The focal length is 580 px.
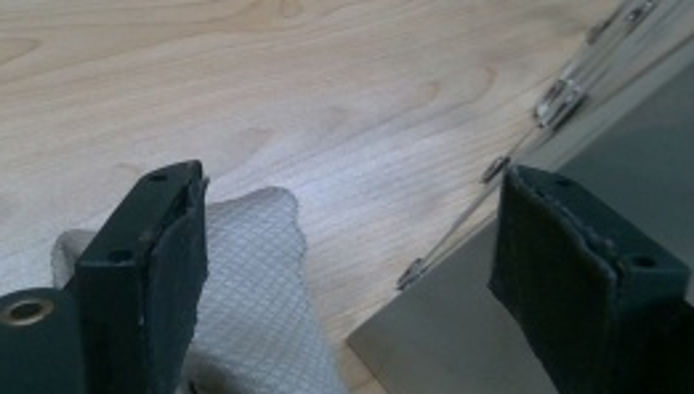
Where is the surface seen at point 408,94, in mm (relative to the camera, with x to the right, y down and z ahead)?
(26, -44, 249)

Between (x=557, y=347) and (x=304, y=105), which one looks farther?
(x=304, y=105)

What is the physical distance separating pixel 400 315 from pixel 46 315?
0.379ft

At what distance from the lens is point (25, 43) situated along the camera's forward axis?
201 mm

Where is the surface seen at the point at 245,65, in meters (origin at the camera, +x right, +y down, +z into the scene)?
(-0.041, -0.053, 0.229)

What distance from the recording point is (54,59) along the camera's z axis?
20.2cm

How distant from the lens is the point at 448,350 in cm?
15.9

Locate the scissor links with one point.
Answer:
(596, 54)

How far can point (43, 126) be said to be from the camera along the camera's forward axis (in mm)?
190

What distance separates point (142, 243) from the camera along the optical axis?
2.90 inches

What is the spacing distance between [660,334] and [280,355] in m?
0.084

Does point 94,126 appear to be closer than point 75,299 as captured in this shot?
No

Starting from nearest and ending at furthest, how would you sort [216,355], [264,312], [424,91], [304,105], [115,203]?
[216,355], [264,312], [115,203], [304,105], [424,91]

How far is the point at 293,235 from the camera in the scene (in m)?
0.170

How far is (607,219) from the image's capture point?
0.273 ft

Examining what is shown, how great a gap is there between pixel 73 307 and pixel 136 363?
0.011 m

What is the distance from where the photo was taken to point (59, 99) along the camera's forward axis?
0.642 feet

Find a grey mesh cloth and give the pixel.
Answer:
(264,304)

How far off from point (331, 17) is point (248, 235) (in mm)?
134
